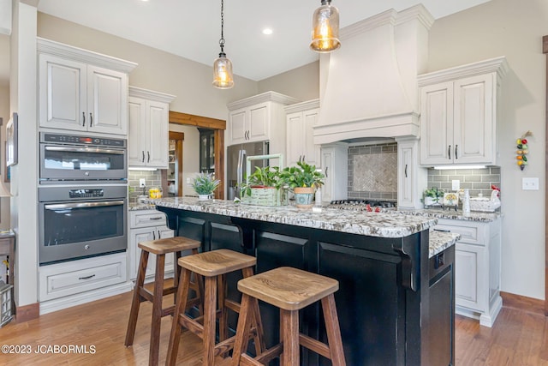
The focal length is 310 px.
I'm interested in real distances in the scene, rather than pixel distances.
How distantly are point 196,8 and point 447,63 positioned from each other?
2769 mm

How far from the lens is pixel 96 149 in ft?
10.1

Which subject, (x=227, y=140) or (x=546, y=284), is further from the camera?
(x=227, y=140)

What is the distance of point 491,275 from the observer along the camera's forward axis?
273 centimetres

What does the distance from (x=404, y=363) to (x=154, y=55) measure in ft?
14.5

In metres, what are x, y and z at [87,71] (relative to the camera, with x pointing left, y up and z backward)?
(1.85, 1.10, -3.04)

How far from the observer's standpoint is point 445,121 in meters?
3.05

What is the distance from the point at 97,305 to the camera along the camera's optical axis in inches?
118

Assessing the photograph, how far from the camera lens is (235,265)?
5.52ft

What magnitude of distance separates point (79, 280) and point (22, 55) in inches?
83.0

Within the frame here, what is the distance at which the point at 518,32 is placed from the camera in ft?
9.75

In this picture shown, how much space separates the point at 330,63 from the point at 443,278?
297 centimetres

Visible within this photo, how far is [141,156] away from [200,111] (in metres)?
1.30

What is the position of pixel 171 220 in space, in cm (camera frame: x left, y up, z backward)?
(91, -33, -272)

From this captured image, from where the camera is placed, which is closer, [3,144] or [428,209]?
[428,209]

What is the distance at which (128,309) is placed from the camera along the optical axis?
9.61ft

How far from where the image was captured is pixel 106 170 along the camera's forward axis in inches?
125

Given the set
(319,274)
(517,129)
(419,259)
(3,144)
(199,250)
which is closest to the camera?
(419,259)

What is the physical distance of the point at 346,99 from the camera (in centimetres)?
361

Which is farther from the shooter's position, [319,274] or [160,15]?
[160,15]

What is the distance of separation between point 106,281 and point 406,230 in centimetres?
315

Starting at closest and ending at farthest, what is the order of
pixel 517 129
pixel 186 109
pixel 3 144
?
pixel 517 129
pixel 186 109
pixel 3 144

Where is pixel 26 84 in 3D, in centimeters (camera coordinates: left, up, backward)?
(218, 87, -271)
